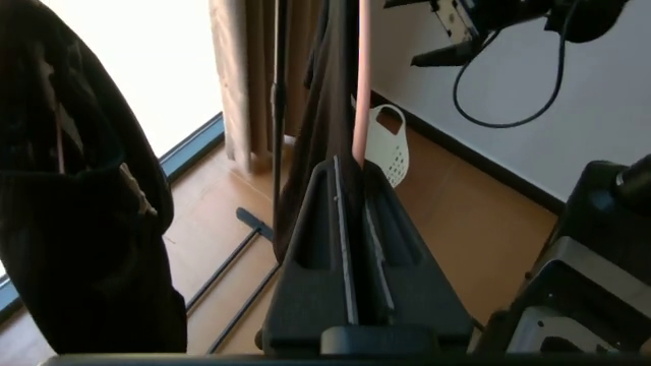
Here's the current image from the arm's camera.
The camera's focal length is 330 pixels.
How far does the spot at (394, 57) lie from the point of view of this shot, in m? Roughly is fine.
The camera is 1.66 m from the spot at (394, 57).
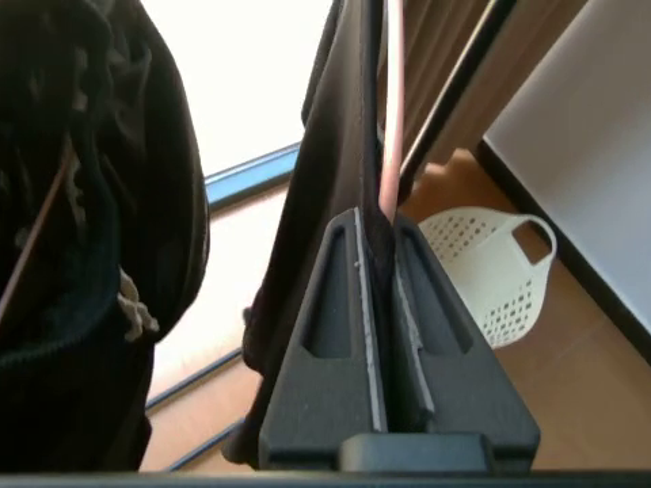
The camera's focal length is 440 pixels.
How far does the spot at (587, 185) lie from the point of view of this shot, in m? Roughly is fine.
The camera is 1.43 m from the spot at (587, 185).
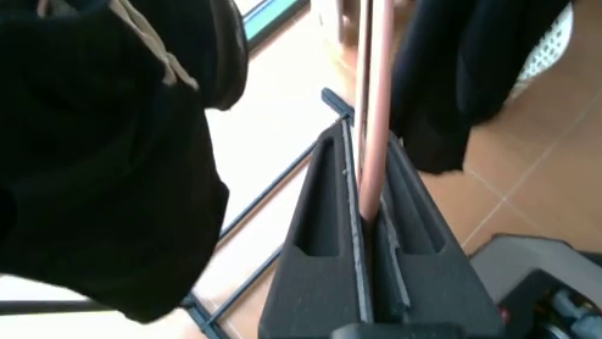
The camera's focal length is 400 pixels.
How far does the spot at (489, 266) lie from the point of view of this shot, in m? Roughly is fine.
The camera is 0.91 m from the spot at (489, 266).
